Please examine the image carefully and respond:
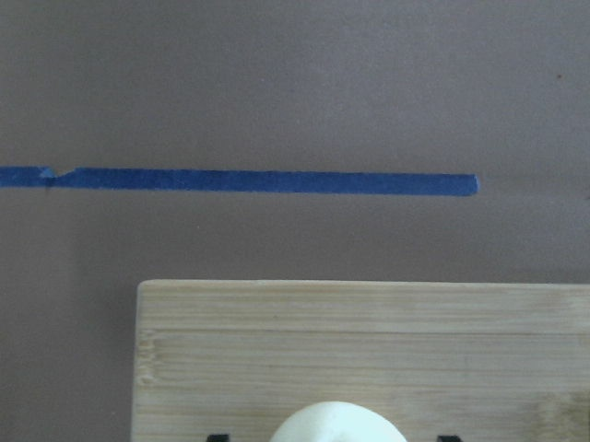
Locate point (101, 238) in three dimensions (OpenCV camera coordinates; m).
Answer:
(-0.089, 0.008, 0.196)

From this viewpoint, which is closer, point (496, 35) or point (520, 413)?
point (520, 413)

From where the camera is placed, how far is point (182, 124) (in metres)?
0.20

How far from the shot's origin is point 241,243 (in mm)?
194

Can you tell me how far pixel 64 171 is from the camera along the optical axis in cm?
19.9

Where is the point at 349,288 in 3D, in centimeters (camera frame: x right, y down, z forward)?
(2.2, 2.9, 17.7)

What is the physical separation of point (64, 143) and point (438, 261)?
0.595ft

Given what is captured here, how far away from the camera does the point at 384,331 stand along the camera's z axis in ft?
0.57

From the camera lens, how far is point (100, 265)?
7.67 inches

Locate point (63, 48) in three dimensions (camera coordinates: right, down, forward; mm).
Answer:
(-112, -82, 204)

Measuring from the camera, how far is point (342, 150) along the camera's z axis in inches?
7.77

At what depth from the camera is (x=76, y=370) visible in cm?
19.1

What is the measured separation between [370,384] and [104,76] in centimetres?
18.3

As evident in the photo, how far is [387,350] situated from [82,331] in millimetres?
135

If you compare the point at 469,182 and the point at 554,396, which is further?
the point at 469,182

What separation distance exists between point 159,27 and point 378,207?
13.5 cm

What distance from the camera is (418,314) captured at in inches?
6.88

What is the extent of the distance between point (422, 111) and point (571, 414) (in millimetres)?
141

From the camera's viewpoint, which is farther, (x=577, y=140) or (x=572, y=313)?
(x=577, y=140)

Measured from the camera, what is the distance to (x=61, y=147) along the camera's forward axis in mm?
200
